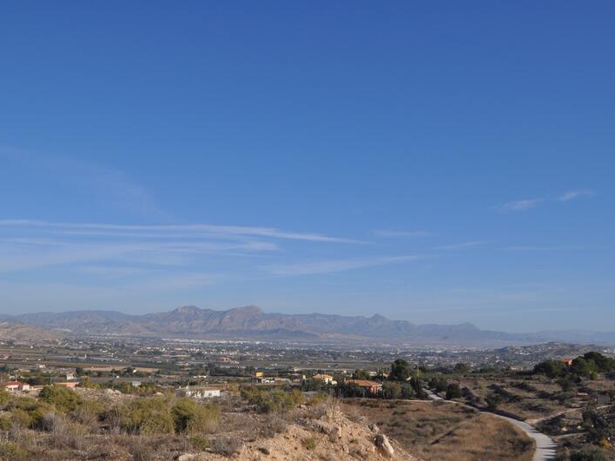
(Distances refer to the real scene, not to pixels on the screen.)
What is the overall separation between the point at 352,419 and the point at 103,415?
25.3 feet

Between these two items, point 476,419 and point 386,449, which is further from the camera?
point 476,419

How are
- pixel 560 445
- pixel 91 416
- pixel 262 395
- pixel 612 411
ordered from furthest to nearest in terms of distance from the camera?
pixel 612 411 > pixel 560 445 > pixel 262 395 > pixel 91 416

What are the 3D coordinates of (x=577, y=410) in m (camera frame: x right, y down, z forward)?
(22.01, 14.68, 50.75)

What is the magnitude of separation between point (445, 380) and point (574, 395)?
2131 centimetres

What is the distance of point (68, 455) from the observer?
12.4 metres

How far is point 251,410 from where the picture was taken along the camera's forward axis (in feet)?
71.1

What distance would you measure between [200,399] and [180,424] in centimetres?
735

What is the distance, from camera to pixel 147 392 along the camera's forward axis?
27.7 m

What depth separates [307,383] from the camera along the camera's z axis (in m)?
66.4

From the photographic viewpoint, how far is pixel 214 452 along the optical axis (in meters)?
13.1

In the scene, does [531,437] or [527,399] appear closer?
[531,437]

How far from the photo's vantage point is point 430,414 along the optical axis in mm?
51445

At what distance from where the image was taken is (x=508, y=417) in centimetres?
5212

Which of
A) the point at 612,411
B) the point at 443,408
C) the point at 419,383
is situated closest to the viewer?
the point at 612,411

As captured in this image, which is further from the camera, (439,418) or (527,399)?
(527,399)

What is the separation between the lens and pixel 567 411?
51.1m

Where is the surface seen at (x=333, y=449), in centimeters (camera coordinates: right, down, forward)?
(69, 568, 1606)

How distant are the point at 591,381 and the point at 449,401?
1747 centimetres

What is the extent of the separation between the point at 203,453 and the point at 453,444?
28.3 metres

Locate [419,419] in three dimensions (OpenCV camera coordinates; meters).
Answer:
(8.73, 14.82, 48.49)

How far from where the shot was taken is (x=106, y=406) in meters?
18.7

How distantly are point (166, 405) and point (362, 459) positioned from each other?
557 cm
